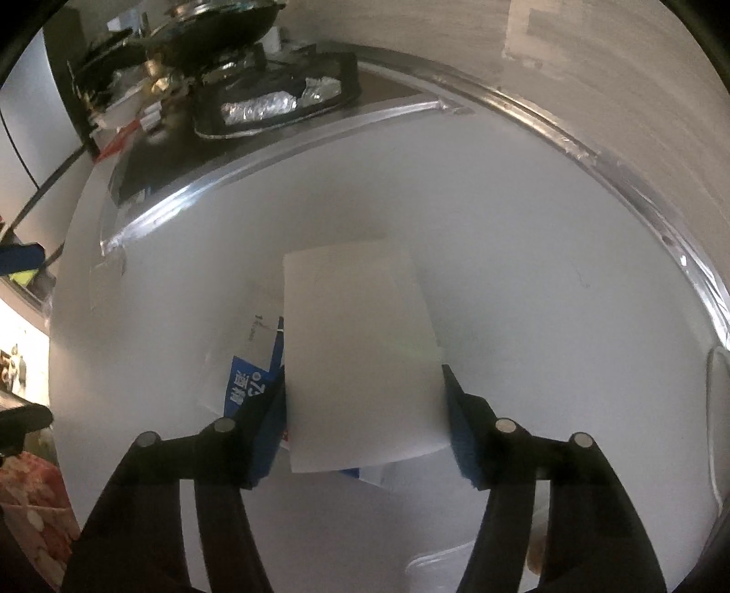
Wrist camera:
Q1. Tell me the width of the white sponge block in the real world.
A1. Around 65 millimeters.

